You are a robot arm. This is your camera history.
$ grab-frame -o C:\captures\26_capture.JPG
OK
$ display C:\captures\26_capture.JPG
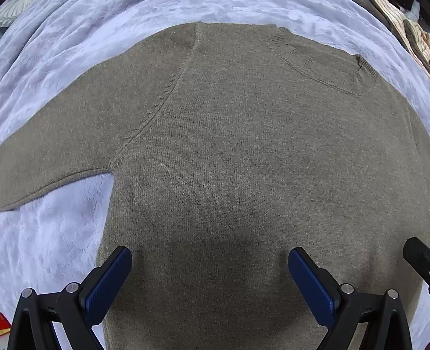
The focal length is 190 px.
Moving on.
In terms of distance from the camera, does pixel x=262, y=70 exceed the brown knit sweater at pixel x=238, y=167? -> Yes
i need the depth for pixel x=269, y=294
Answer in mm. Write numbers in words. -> One hundred nineteen millimetres
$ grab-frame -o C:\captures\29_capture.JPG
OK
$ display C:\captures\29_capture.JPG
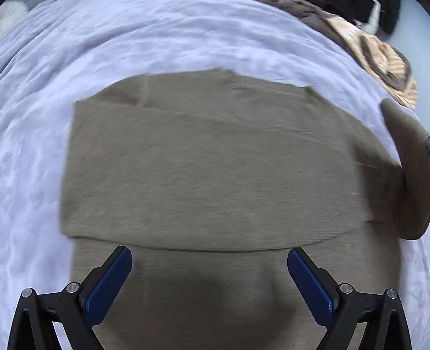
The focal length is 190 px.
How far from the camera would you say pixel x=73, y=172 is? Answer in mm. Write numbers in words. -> One hundred fifty-four millimetres
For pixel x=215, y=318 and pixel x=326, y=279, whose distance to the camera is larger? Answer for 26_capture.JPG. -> Pixel x=215, y=318
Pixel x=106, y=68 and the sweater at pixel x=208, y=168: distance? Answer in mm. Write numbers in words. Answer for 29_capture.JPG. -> Two hundred eight millimetres
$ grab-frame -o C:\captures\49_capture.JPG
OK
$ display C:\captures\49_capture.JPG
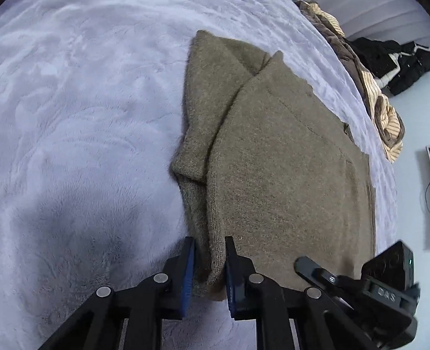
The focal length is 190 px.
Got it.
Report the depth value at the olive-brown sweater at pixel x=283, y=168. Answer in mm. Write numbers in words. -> One hundred sixty-one millimetres
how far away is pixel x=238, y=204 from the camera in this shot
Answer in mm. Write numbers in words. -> One hundred thirty millimetres
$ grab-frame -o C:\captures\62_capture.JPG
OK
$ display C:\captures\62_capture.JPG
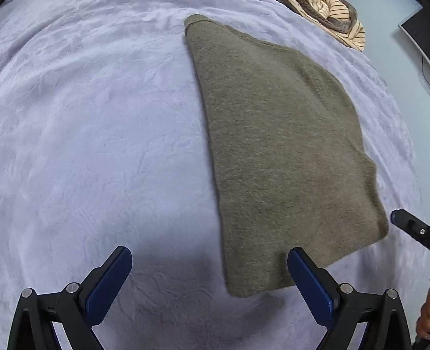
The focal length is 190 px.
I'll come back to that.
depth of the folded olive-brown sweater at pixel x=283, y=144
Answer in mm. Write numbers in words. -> One hundred thirty-six millimetres
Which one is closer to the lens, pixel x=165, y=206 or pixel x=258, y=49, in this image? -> Pixel x=165, y=206
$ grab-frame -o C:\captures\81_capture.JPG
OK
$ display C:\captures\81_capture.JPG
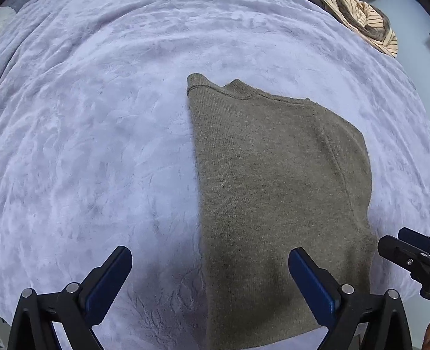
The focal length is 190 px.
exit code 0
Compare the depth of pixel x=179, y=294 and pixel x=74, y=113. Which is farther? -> Pixel x=74, y=113
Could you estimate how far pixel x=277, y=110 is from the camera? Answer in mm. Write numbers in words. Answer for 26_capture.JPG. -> One hundred sixty-seven millimetres
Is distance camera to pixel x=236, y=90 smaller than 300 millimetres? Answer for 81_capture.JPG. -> Yes
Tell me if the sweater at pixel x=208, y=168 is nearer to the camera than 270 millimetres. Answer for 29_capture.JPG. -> Yes
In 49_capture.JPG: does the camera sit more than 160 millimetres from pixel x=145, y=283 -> No
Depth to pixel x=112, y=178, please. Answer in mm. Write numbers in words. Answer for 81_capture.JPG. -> One hundred eighty-eight millimetres
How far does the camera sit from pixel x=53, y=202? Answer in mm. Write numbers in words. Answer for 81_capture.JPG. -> One hundred seventy-two millimetres
